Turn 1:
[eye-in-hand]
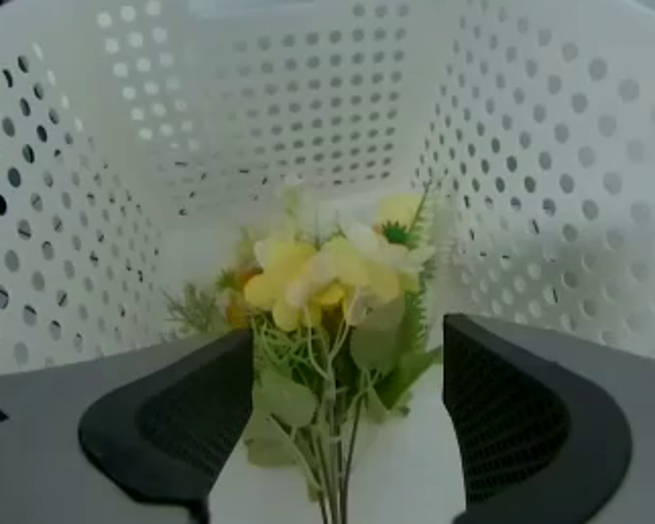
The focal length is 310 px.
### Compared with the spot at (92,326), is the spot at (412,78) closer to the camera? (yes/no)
No.

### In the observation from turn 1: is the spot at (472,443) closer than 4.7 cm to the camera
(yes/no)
No.

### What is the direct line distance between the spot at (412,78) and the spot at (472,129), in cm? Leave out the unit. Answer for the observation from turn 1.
6.4

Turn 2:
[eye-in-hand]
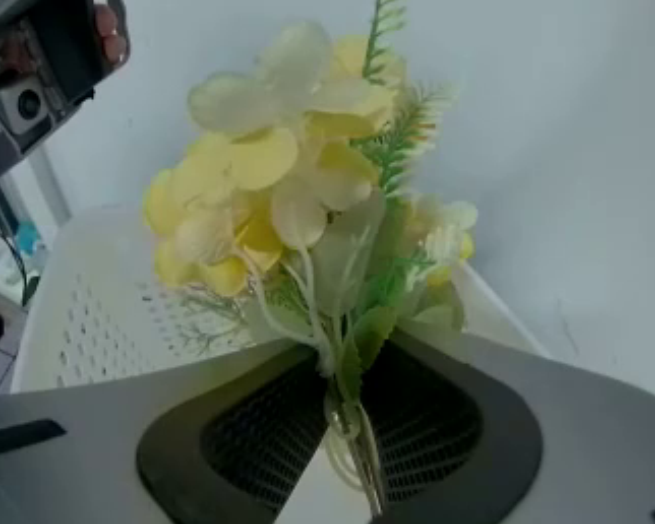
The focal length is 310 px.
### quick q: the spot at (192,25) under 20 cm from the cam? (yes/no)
No.

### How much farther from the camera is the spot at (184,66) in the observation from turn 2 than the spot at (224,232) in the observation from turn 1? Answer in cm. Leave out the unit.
9.5

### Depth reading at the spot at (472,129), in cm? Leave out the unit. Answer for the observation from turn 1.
17.6

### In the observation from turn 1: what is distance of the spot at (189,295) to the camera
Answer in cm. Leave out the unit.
25.3

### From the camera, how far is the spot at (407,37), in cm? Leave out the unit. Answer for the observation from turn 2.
30.3

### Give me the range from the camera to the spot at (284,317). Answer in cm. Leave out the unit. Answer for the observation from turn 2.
10.6

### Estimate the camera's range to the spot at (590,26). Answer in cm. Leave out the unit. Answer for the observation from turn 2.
19.8

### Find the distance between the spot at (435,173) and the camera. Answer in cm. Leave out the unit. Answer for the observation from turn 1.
23.5

